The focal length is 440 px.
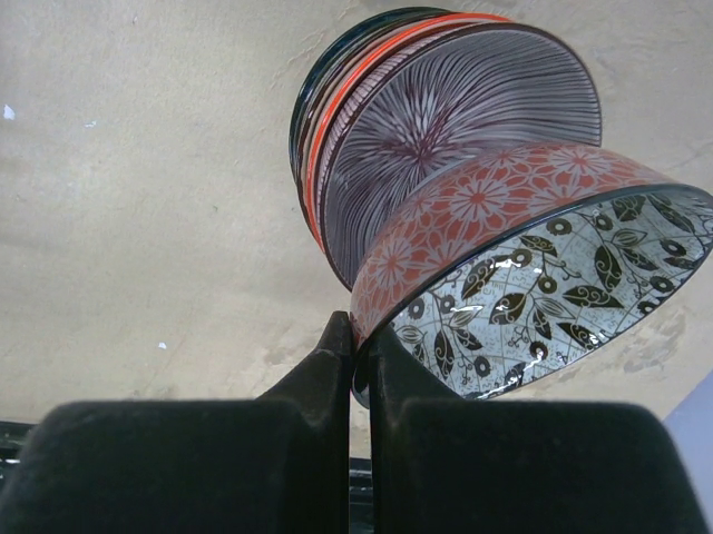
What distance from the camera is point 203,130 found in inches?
9.50

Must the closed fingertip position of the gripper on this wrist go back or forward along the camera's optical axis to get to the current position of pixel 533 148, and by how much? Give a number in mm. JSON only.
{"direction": "back", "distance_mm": 32}

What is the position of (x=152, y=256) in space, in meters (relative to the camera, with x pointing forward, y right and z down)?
(0.274, -0.133, -0.010)

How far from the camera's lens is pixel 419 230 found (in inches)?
4.41

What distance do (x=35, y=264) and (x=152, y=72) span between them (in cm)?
13.9

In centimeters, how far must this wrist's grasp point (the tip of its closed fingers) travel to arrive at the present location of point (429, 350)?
4.1

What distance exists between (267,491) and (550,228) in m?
0.165

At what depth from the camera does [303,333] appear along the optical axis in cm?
32.7

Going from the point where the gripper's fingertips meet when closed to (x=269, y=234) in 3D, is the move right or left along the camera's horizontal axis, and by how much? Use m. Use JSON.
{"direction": "left", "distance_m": 0.060}

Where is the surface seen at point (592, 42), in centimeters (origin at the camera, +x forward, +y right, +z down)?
(25.6, 13.5, -13.6)

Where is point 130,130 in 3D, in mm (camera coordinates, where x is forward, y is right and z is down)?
(234, -126, -77)

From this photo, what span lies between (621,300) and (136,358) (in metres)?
0.303

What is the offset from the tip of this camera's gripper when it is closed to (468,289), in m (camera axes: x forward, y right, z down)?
(0.034, 0.045, -0.009)

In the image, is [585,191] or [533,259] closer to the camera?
[585,191]

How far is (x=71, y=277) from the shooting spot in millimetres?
270

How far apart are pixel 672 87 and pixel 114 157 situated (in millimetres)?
345

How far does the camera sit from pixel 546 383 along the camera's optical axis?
1.356 feet

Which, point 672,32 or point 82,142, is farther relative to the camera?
point 672,32

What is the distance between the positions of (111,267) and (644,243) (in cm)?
28.3

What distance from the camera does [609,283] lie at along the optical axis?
0.552 feet

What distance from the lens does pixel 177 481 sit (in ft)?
0.102

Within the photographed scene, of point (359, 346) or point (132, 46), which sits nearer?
point (359, 346)

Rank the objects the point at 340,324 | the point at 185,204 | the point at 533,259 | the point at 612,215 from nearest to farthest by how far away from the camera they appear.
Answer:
1. the point at 340,324
2. the point at 612,215
3. the point at 533,259
4. the point at 185,204

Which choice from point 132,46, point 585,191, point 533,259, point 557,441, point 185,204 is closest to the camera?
point 557,441

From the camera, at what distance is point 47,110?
222mm

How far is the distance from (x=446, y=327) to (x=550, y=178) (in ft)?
0.297

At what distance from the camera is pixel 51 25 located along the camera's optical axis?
20.4 centimetres
